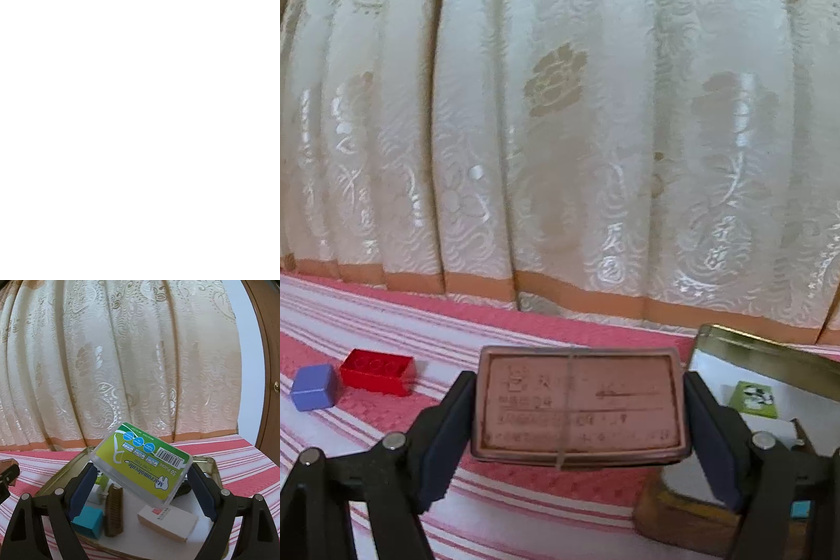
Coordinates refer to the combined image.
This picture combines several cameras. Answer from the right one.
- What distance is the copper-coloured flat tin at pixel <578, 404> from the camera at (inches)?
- 3.9 inches
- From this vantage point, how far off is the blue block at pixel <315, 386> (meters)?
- 0.193 meters
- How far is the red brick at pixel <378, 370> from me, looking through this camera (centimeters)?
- 22.9 centimeters
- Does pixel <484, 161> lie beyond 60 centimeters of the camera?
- no
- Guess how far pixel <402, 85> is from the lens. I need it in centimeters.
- 27.7 centimeters
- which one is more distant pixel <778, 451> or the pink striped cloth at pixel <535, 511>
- the pink striped cloth at pixel <535, 511>
